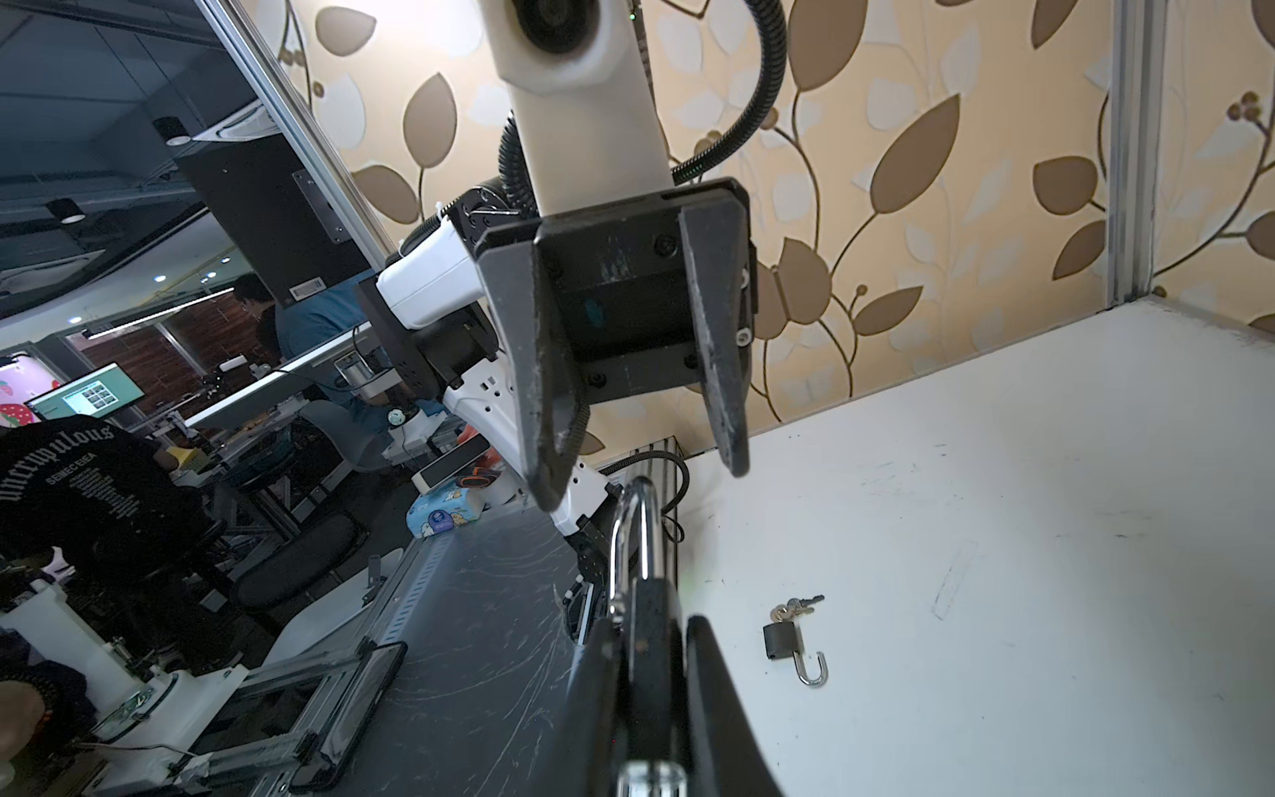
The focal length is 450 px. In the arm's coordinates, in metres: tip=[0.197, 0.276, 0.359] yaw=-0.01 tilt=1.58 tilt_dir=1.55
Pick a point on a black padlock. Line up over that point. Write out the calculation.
Black padlock: at (781, 632)
Where the gripper would land: (648, 642)
Offset right in the image ≈ 0.008 m
Offset up in the image ≈ 0.238 m
Image right, in the arm's axes = (cos(yaw), sin(yaw)) = (cos(-0.01), sin(-0.01)) = (1.000, -0.010)
Image up, in the arm's axes = (-sin(yaw), cos(yaw)) = (0.010, 1.000)
Move = offset right * image right + offset up * image up = 0.008 * (1.000, -0.010) + 0.238 * (0.010, 1.000) = (0.010, 0.238) m
New position = tip + move = (0.197, 0.276) + (0.010, 0.238) = (0.207, 0.514) m
Distance to move = sqrt(0.010^2 + 0.238^2) = 0.238 m
Lined up before moving (within 0.02 m)? 0.238 >= 0.02, so no
